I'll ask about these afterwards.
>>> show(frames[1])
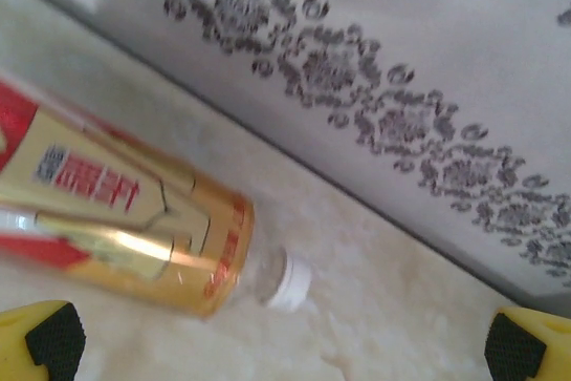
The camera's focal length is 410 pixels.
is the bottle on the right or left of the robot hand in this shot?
left
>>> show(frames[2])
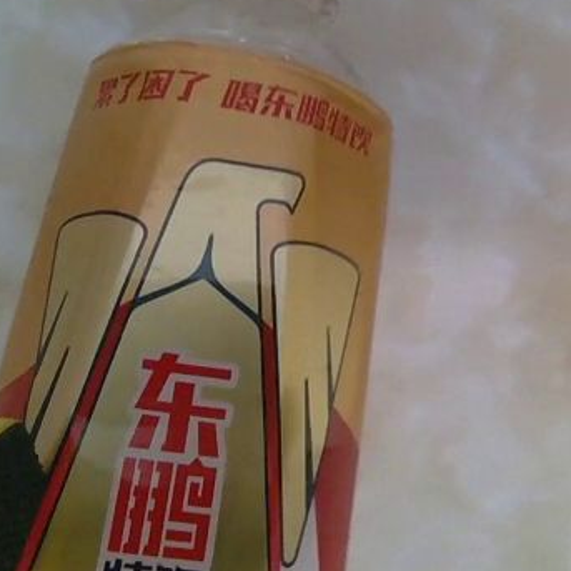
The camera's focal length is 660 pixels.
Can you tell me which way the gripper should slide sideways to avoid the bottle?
right
